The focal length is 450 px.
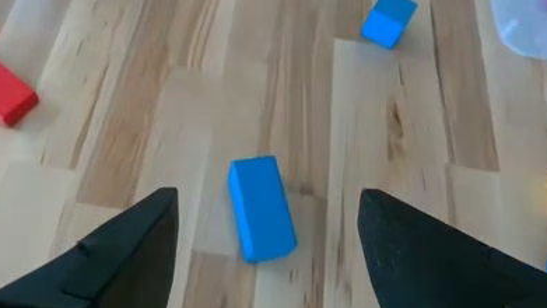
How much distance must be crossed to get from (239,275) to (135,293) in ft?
0.76

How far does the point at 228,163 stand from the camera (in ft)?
1.06

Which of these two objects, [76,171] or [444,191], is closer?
[76,171]

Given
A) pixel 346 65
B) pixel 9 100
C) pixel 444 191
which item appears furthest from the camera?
pixel 346 65

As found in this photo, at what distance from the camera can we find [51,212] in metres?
0.29

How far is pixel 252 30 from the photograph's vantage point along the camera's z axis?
14.80 inches

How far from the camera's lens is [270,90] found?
0.35m

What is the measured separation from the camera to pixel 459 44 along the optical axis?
405mm

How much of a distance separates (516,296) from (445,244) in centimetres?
1.7

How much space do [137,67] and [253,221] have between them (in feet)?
0.51

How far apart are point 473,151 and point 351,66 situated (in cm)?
11.5

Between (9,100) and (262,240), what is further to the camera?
(9,100)

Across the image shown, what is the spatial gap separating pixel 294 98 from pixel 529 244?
0.20 meters

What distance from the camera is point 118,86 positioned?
33.3 centimetres

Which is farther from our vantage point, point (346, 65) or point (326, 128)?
point (346, 65)

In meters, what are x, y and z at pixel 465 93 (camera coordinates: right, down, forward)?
(0.157, -0.051, 0.384)

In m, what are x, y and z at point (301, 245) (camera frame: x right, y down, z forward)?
(0.018, 0.061, 0.309)

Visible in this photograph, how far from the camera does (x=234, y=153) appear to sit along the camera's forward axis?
1.075 feet

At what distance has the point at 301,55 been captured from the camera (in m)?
0.37

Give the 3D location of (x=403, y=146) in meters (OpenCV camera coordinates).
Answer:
(0.098, -0.006, 0.354)

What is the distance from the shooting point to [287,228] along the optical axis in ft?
0.92

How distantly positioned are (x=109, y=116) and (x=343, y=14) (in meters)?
0.22

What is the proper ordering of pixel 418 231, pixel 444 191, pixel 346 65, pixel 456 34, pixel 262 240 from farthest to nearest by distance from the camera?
pixel 456 34
pixel 346 65
pixel 444 191
pixel 262 240
pixel 418 231
